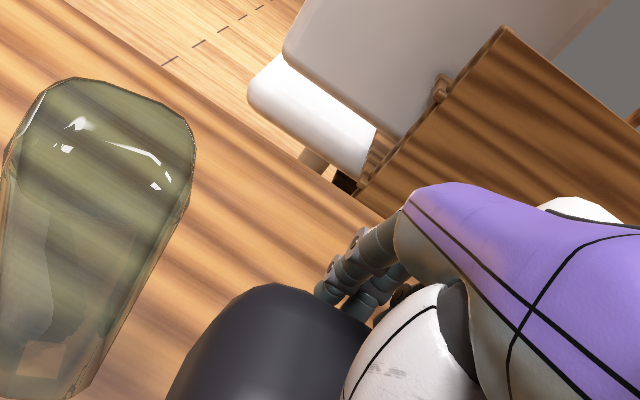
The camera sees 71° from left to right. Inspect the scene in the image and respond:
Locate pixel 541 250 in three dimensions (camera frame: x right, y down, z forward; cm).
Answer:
(3.6, 0.8, 7.3)

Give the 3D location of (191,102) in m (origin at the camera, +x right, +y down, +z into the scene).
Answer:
(-0.132, -0.100, 0.457)

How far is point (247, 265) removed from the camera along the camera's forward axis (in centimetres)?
36.1

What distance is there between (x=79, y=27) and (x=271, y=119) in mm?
699

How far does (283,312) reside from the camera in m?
0.17

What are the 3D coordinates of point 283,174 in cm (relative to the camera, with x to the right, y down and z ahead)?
(-3.8, -2.6, 46.1)

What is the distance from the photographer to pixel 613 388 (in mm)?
53

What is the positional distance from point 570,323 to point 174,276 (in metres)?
0.30

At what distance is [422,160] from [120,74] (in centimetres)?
63.6

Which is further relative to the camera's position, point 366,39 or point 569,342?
point 366,39

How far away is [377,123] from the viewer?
102.3 centimetres

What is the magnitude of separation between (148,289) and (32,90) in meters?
0.20

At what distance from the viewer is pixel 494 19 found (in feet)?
2.75

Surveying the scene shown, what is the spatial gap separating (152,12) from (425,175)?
1654 mm

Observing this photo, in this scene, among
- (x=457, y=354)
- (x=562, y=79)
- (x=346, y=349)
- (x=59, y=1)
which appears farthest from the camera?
(x=562, y=79)

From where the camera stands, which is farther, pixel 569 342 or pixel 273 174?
pixel 273 174

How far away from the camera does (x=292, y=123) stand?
111.3 centimetres

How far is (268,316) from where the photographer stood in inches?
6.51

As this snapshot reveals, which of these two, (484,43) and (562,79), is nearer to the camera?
(562,79)

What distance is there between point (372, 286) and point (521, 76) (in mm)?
710

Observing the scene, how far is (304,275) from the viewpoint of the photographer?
0.39 m

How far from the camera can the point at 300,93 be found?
1.12m

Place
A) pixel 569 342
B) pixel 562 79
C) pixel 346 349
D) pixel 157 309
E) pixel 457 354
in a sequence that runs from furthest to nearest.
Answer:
pixel 562 79
pixel 157 309
pixel 346 349
pixel 457 354
pixel 569 342
